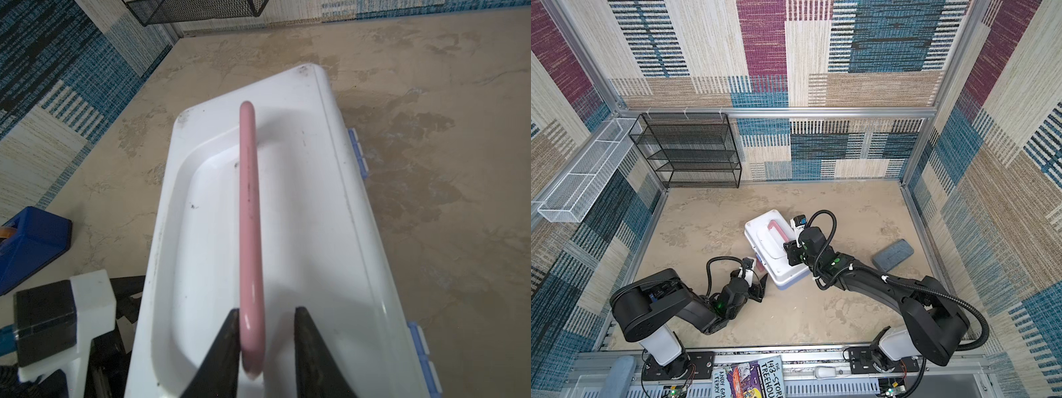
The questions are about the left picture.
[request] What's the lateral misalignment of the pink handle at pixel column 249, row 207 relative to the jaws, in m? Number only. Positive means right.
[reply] -0.006
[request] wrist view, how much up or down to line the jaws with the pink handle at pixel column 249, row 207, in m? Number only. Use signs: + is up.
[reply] +0.044
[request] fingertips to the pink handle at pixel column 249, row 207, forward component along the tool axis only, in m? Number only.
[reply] 0.016
